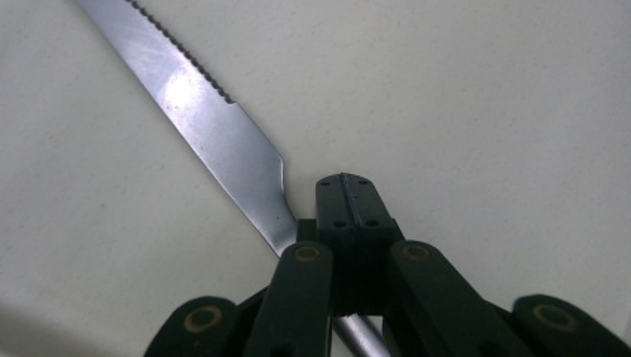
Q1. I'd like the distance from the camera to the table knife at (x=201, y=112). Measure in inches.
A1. Approx. 5 inches.

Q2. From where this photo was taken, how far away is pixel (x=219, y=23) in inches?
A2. Approx. 5 inches.

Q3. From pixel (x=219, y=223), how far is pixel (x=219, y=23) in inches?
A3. Approx. 3 inches.

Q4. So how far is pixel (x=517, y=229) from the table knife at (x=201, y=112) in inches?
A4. Approx. 5 inches.

